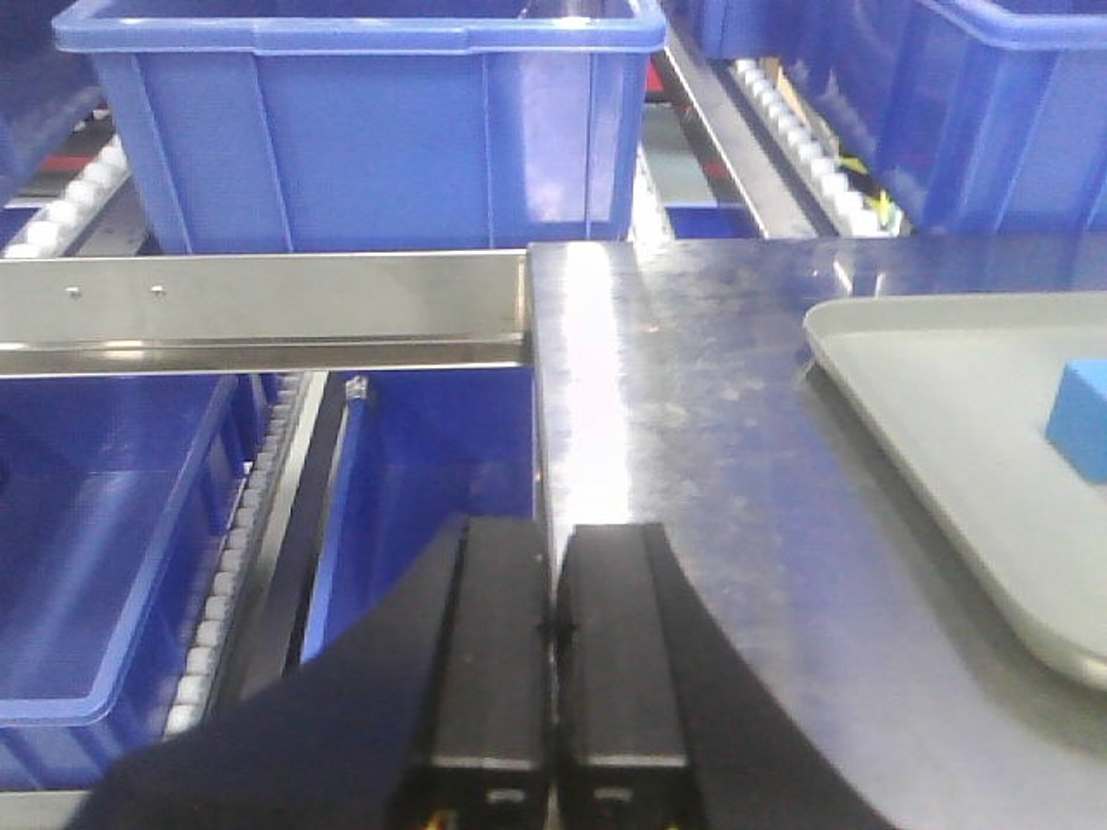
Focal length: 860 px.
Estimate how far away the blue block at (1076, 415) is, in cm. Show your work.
Physical span ≈ 4.2 cm
Edge pixels: (1076, 360), (1076, 469)
Apparent span = 469 - 360 = 109 px
Distance = focal length × physical span / apparent span = 860 × 4.2 / 109 = 33.1 cm
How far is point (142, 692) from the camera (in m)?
0.812
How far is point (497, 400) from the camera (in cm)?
112.3
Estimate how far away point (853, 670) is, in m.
0.258
